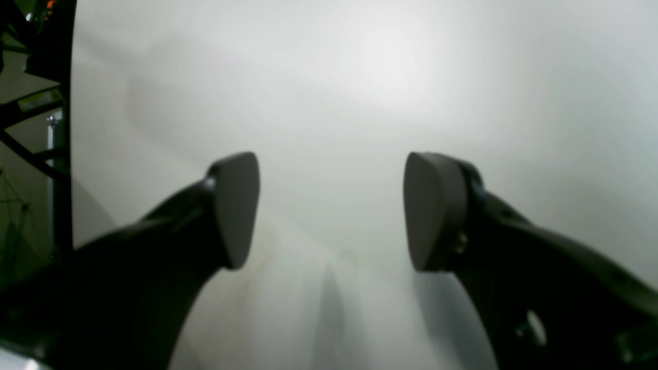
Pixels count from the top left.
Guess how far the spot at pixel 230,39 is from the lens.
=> The spot at pixel 230,39 sits about 24.7cm away.
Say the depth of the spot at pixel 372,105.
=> That's 19.7cm.
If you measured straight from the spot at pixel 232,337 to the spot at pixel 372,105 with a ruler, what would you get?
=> That's roughly 21.3cm.
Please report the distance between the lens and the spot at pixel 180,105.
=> Maybe 26.3cm.
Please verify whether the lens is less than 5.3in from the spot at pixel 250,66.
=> no
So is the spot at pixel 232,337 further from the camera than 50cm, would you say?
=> no
